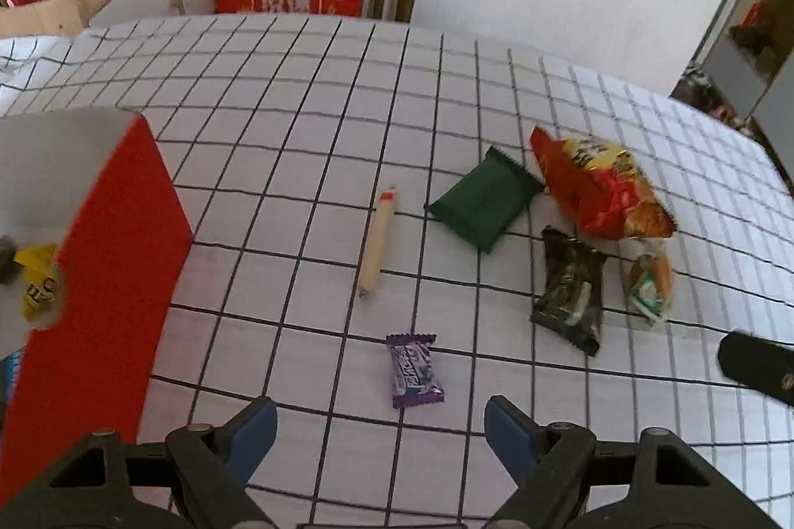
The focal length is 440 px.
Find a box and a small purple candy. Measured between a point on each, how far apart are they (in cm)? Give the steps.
Box: pixel (74, 179), depth ≈ 21.8 cm
Small purple candy: pixel (416, 385), depth ≈ 22.8 cm
Offset in the image plane ≈ 24.6 cm
Depth offset = 22.8 - 21.8 = 1.0 cm
Total distance = √(offset in the image plane² + depth offset²) = √(24.6² + 1.0²) = 24.6 cm
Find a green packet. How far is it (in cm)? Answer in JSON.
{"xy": [484, 202], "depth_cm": 28.8}
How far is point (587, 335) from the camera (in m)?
0.24
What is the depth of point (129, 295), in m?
0.19
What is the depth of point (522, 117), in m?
0.35
